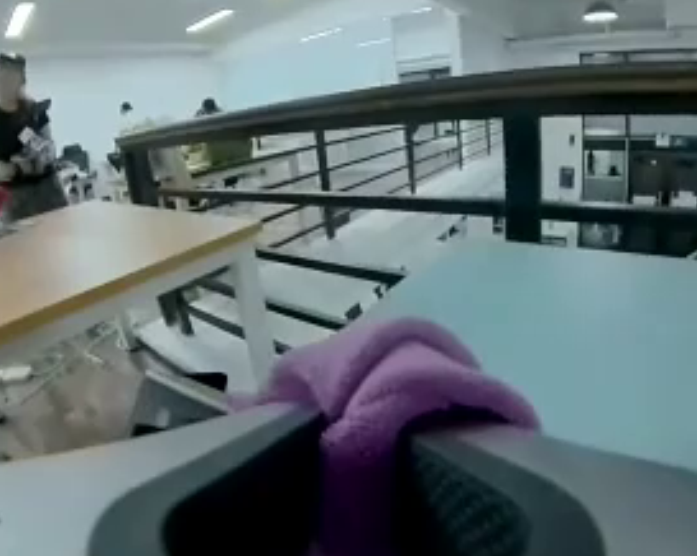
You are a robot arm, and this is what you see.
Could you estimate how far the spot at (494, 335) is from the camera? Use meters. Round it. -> 0.38
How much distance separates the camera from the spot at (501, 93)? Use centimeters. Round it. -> 55
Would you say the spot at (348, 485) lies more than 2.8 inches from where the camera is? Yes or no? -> Yes.
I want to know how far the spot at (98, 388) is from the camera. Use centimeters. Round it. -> 157
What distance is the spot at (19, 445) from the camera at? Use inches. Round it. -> 49
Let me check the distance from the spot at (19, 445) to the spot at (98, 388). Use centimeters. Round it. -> 42
